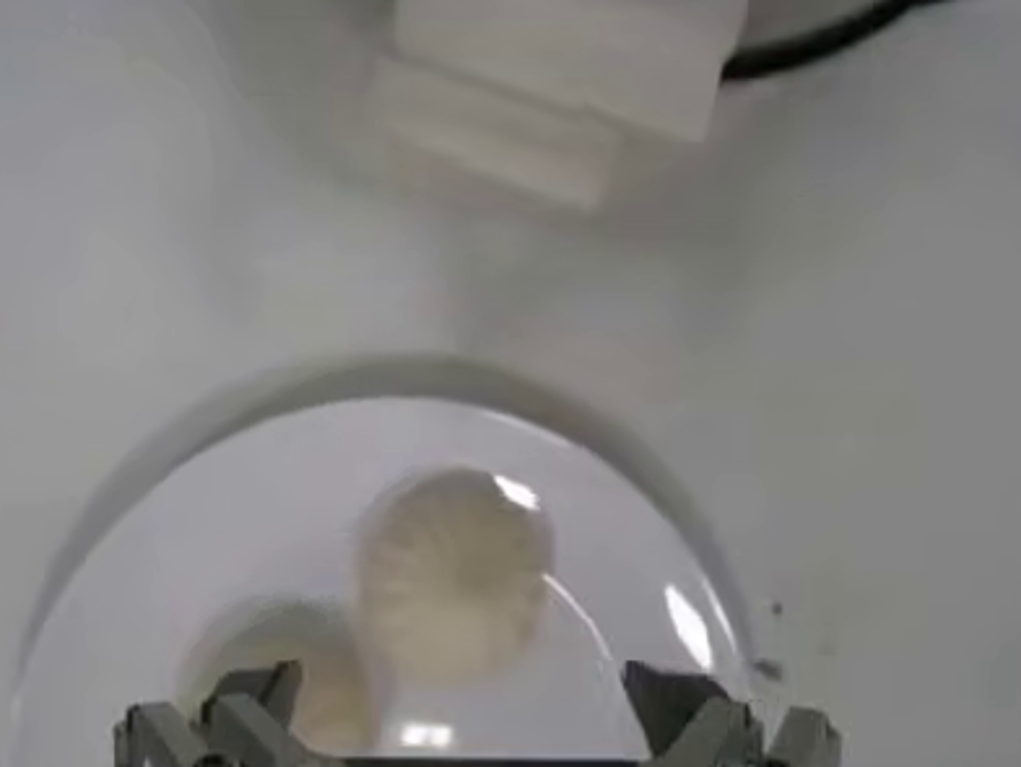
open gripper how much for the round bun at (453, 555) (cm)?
8.0 cm
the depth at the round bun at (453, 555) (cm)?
36.7 cm
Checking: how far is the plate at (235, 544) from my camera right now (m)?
0.350 m
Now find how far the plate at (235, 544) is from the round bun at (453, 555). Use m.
0.092 m
